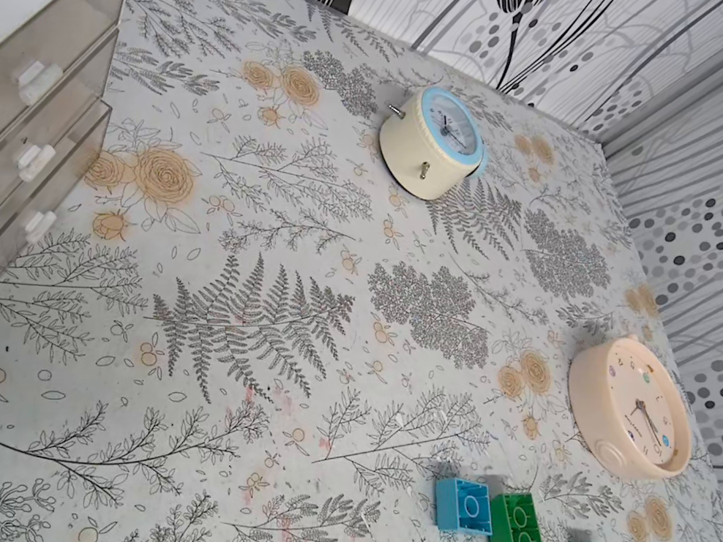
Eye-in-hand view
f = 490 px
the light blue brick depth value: 347 millimetres
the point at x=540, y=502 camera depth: 427 millimetres
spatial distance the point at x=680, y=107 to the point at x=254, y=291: 728 millimetres
